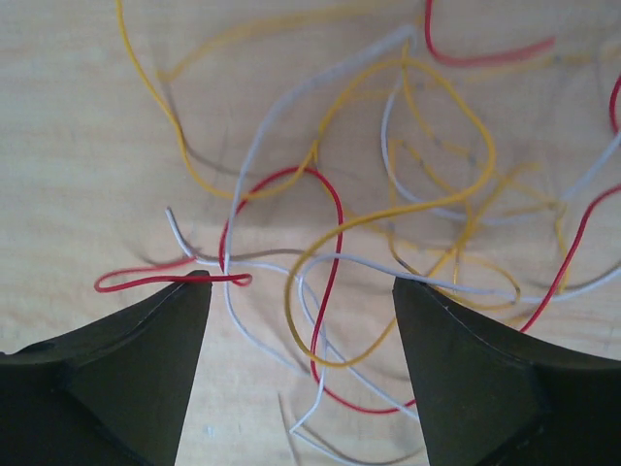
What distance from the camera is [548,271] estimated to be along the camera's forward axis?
17.4 centimetres

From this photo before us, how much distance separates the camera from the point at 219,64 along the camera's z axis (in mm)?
160

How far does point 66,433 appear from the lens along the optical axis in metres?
0.063

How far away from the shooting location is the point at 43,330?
19.4 centimetres

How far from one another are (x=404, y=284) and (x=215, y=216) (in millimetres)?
91

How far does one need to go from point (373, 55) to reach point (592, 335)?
0.544 feet

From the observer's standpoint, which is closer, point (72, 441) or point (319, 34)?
point (72, 441)

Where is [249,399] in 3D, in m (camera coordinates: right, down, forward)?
(-0.032, 0.087, 0.197)

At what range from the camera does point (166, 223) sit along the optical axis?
0.177m

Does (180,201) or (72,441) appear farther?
(180,201)

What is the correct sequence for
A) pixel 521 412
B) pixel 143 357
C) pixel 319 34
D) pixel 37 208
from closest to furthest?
pixel 521 412 < pixel 143 357 < pixel 319 34 < pixel 37 208

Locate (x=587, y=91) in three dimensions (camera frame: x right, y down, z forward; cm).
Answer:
(11.4, -5.8, 15.5)

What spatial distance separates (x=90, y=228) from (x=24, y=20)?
0.298 ft

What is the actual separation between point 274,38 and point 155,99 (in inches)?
2.25

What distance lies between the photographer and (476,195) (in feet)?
0.549

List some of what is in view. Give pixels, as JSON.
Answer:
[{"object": "wires", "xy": [427, 204]}]

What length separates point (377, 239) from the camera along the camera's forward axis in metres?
0.174

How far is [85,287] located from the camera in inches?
7.36
